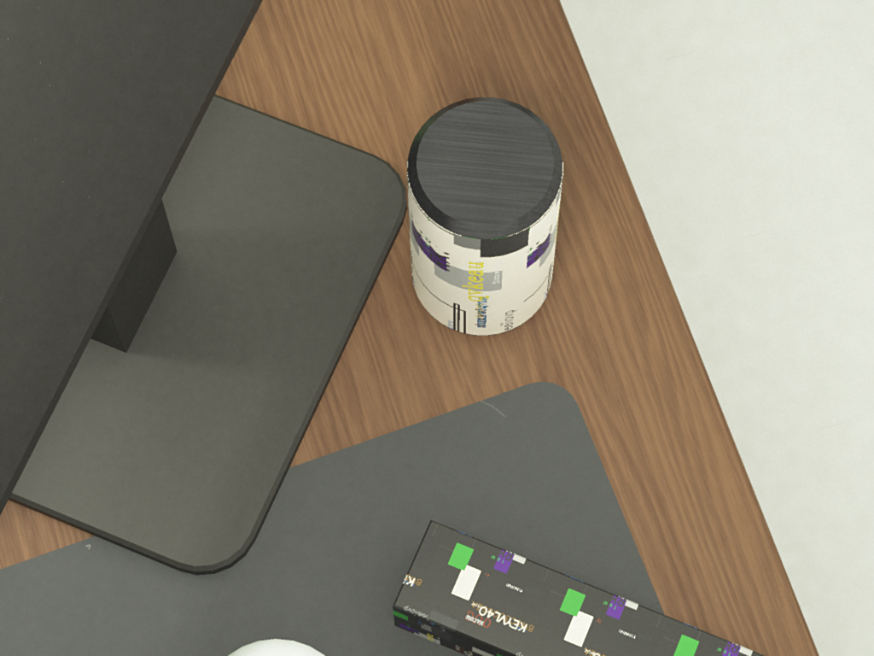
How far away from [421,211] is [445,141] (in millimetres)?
32

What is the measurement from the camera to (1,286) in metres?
0.819

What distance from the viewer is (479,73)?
110.7 centimetres

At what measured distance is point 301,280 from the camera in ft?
3.463

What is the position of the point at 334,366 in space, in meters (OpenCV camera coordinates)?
(-0.047, 0.017, 1.043)

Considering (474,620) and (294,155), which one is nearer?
(474,620)

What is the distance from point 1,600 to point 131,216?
196 mm

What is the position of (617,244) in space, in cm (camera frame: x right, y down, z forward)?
(8.6, -3.9, 107.4)

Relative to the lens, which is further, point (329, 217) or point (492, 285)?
point (329, 217)

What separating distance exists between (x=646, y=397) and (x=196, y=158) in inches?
9.52

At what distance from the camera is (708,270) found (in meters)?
1.820

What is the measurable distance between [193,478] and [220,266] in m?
0.104

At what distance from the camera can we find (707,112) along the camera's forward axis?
187.1cm

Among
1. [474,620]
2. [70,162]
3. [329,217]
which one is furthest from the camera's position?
[329,217]

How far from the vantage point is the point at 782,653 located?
39.45 inches

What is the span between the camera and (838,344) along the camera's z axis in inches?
70.71

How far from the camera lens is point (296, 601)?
101.1 centimetres

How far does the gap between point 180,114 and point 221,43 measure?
4.0 centimetres

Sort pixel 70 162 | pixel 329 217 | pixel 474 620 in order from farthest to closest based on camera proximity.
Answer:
1. pixel 329 217
2. pixel 474 620
3. pixel 70 162

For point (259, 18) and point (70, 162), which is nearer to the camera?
point (70, 162)

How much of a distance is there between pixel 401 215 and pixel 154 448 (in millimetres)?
160

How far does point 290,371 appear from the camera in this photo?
1.039 m

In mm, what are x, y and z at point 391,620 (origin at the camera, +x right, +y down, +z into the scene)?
(-20, 130, 1007)
